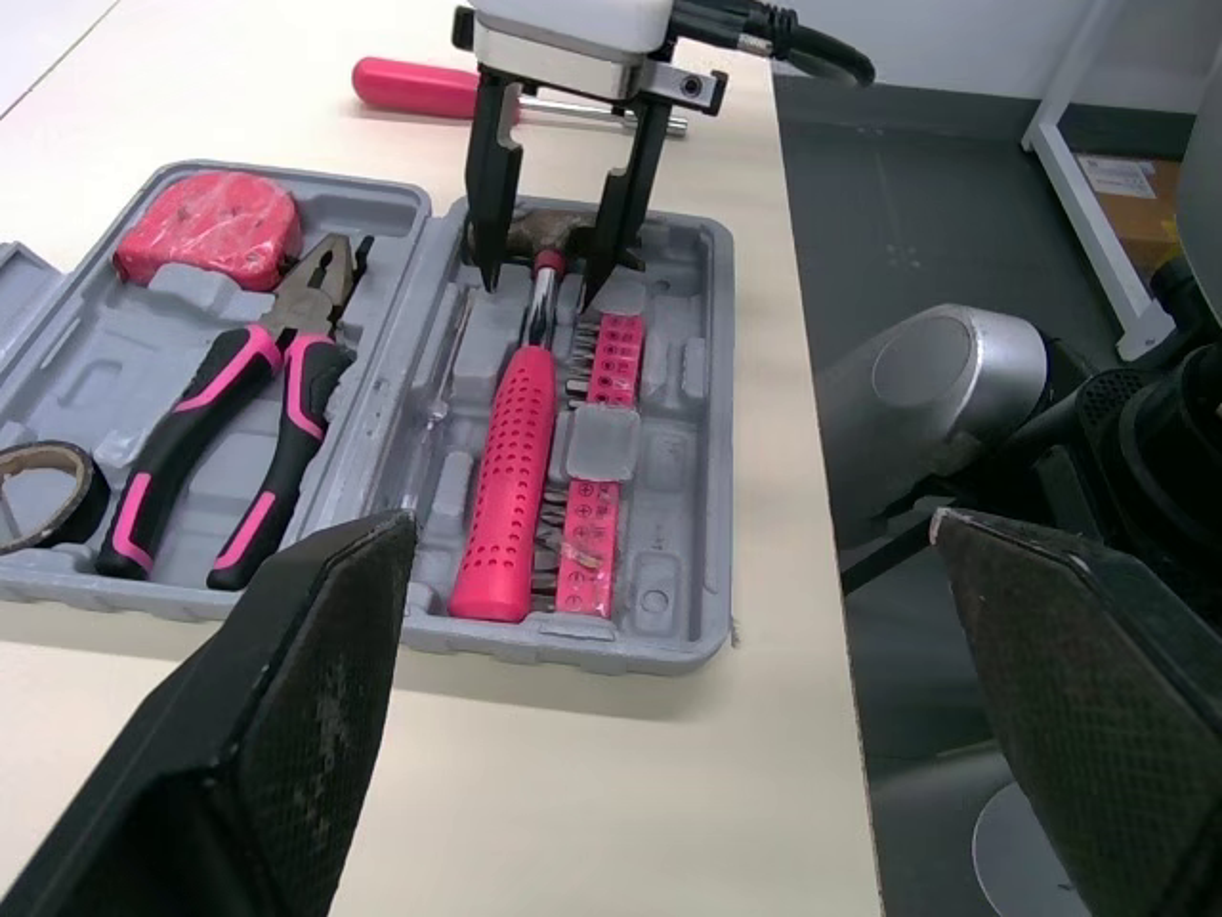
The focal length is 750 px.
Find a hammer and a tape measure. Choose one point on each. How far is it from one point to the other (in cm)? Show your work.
Hammer: pixel (510, 461), depth ≈ 23.7 cm
Tape measure: pixel (189, 220), depth ≈ 29.0 cm
Gap across the image ≈ 16.4 cm
Depth gap = 29.0 − 23.7 = 5.3 cm
Total distance = √(gap across the image² + depth gap²) = √(16.4² + 5.3²) = 17.2 cm
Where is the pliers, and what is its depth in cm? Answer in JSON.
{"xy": [308, 335], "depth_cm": 26.3}
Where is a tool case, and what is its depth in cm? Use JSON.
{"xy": [671, 554], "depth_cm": 23.8}
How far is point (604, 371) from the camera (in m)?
0.263
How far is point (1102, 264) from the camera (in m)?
1.399
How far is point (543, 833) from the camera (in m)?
0.194
